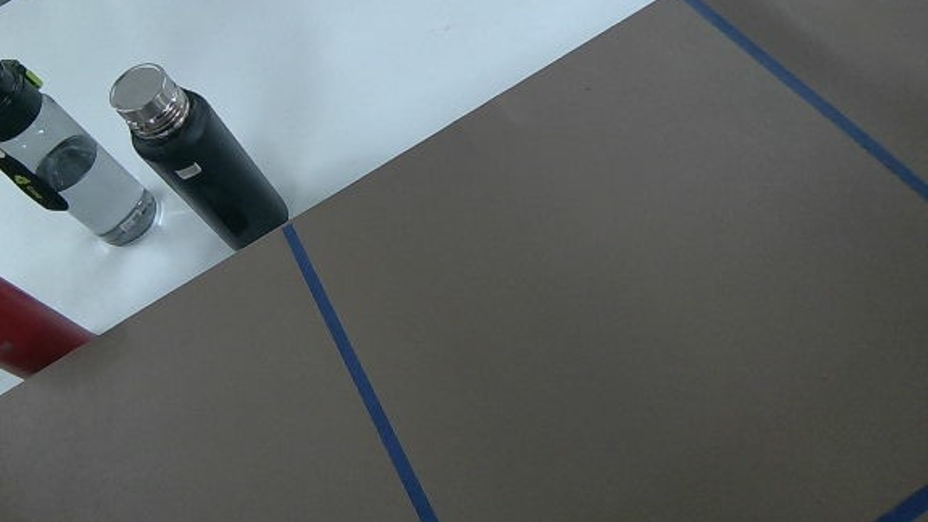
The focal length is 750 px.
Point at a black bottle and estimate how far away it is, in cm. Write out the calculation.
Pixel: (181, 137)
Endpoints: (166, 183), (225, 127)
Apparent size = √((225 - 166)² + (183 - 127)²) = 81 px
Actual size ≈ 6.6 cm
Depth = focal length × actual size / apparent size = 750 × 6.6 / 81 = 61.1 cm
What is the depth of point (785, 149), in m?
0.558
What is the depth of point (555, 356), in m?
0.518
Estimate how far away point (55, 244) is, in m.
0.816
